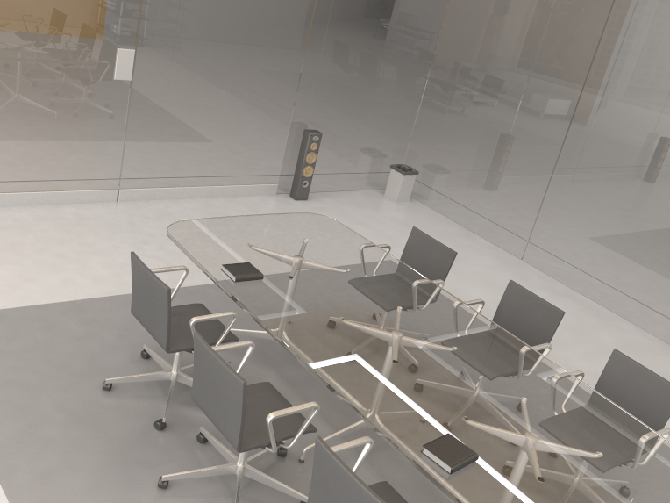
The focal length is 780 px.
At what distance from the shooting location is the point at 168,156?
6.85m

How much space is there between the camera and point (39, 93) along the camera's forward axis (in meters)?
5.89

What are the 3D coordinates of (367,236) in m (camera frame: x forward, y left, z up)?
(7.33, -0.31, 0.14)

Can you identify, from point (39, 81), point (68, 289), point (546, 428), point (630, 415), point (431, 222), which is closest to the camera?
point (546, 428)

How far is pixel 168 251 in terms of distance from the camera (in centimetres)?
605

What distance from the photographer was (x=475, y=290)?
6.74 m

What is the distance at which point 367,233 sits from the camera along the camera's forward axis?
24.3 ft

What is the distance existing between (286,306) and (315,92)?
3.96 meters

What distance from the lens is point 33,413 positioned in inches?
154

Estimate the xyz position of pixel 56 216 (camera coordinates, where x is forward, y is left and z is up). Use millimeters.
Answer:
(6161, 2233, 281)

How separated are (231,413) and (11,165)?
365 centimetres

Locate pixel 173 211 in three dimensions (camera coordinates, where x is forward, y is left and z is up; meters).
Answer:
(6.82, 1.43, 0.36)

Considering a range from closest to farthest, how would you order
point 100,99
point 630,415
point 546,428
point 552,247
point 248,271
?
point 546,428
point 630,415
point 248,271
point 100,99
point 552,247

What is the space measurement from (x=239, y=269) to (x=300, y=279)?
362mm

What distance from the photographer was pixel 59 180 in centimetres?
630

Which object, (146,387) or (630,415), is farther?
(146,387)

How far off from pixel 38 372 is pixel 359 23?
15.6 feet

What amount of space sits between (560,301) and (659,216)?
108 centimetres

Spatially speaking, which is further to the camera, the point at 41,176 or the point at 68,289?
the point at 41,176

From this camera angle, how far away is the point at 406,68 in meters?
8.18

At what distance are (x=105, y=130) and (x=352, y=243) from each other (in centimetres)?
256

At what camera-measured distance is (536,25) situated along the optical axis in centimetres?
736

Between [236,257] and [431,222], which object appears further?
[431,222]
